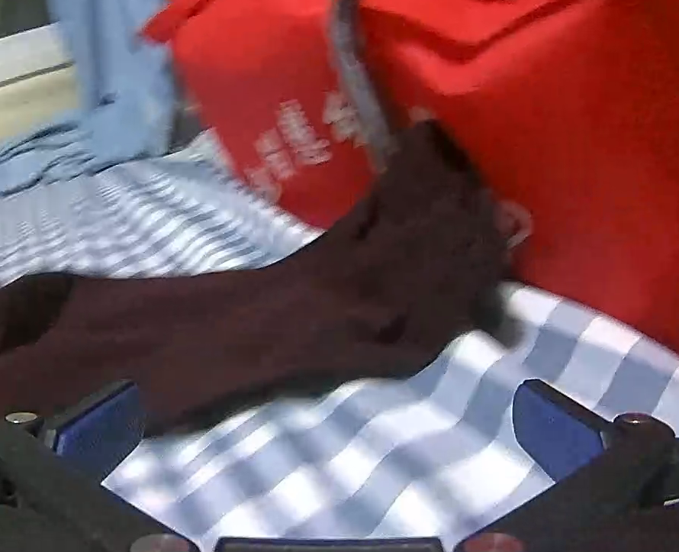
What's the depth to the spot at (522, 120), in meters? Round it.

0.25 meters

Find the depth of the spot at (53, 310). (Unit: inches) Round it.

16 inches

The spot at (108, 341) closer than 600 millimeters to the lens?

Yes

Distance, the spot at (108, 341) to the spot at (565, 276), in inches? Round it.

11 inches

